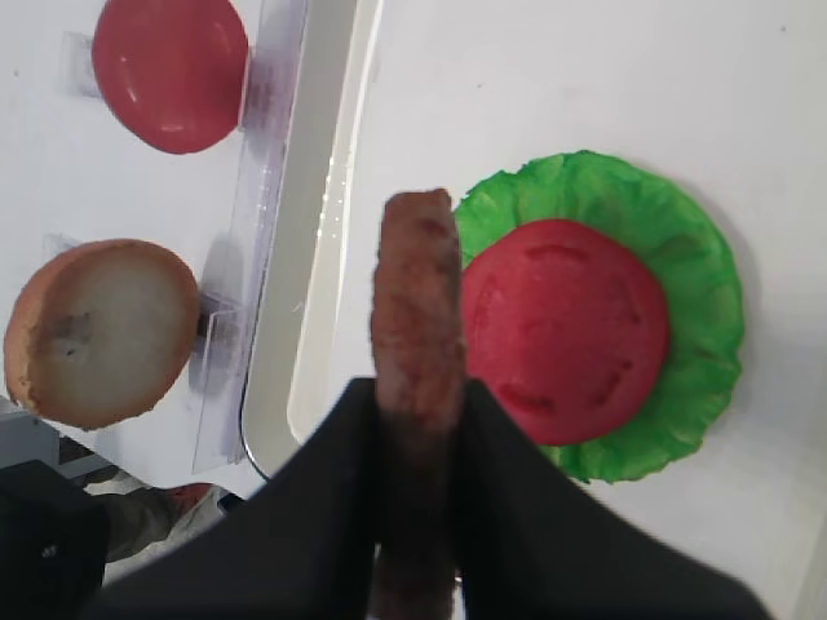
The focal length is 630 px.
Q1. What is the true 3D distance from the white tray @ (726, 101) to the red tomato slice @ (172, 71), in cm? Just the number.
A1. 22.8

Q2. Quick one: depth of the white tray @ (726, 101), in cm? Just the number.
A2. 22.7

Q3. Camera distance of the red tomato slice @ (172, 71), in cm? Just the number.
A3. 28.3

